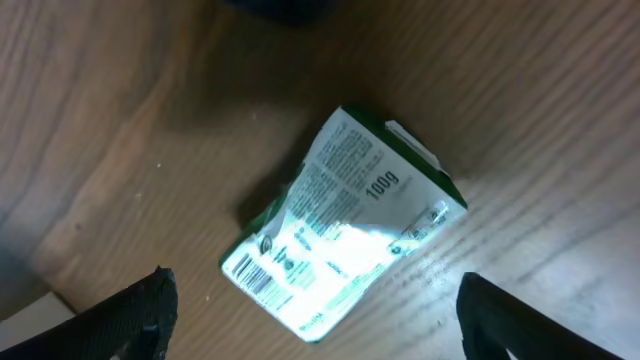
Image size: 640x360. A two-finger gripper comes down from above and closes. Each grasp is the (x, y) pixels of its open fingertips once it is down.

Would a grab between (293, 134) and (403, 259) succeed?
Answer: Yes

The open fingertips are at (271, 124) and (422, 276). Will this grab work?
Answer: Yes

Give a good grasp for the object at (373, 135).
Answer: [[272, 161], [401, 269]]

